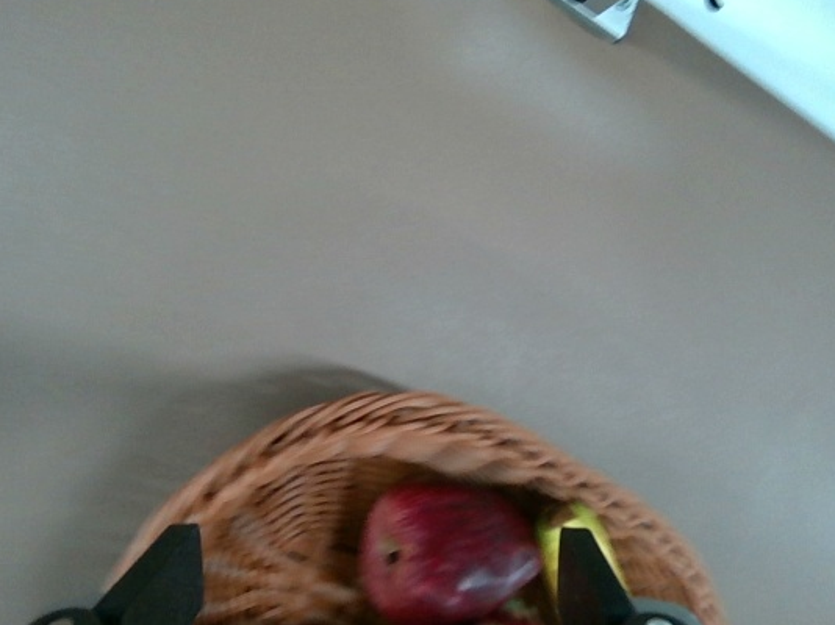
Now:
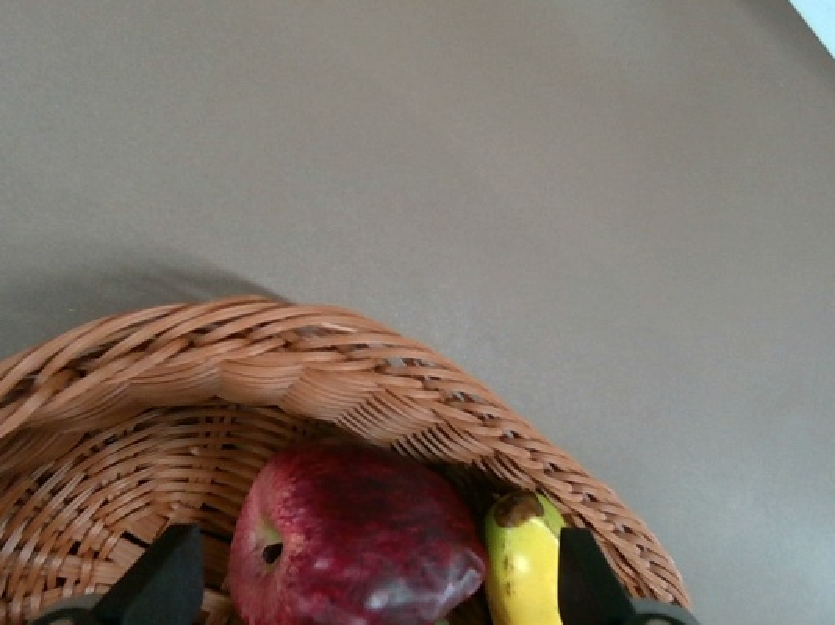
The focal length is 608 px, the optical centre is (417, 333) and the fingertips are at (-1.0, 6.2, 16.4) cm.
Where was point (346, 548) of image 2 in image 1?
[441, 551]
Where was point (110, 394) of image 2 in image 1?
[286, 466]
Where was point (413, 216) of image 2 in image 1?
[464, 303]
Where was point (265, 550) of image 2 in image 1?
[387, 556]
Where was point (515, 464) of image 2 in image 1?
[553, 484]
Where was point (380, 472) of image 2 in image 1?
[459, 498]
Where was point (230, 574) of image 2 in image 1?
[363, 574]
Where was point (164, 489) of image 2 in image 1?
[312, 520]
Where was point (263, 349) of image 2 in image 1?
[375, 427]
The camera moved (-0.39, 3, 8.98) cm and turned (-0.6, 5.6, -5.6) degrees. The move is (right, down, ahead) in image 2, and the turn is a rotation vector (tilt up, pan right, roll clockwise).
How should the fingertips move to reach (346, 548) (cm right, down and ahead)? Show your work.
In image 1: (441, 551)
Lens distortion: small, but the point shifts too little to triangulate reliably
Estimated depth: about 18.1 cm
Right of the camera = (x - centre x) * depth / focal length = (346 - 417) * 18.1 / 608 = -2.1 cm
Down from the camera = (y - centre y) * depth / focal length = (548 - 333) * 18.1 / 608 = 6.4 cm
From the fingertips = (right, down, depth) - fingertips = (-2.1, 6.4, 18.1) - (-1.0, 6.2, 16.4) = (-1.1, 0.2, 1.7) cm
Between the fingers? no
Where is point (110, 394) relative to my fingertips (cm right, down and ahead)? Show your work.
In image 1: (286, 466)
Lens distortion: small
Without the rotation = (286, 466) rotated by (0.6, -5.6, 5.6) degrees = (210, 446)
Shift in x = 210 - 110 = 100 px
Pixels from centre = 210 - 417 = -207 px
Depth = (focal length * move right - pixels from centre * move ahead) / shift = (608 * (-0.39) - (-207) * 8.98) / 100 = (-237.12 - (-1858.86)) / 100 = 1621.74 / 100 = 16.2 cm
Right of the camera = (x - centre x) * depth / focal length = (110 - 417) * 16.2 / 608 = -8.2 cm
Down from the camera = (y - centre y) * depth / focal length = (394 - 333) * 16.2 / 608 = 1.6 cm
From the fingertips = (right, down, depth) - fingertips = (-8.2, 1.6, 16.2) - (-1.0, 6.2, 16.4) = (-7.2, -4.6, -0.2) cm
Between the fingers? no
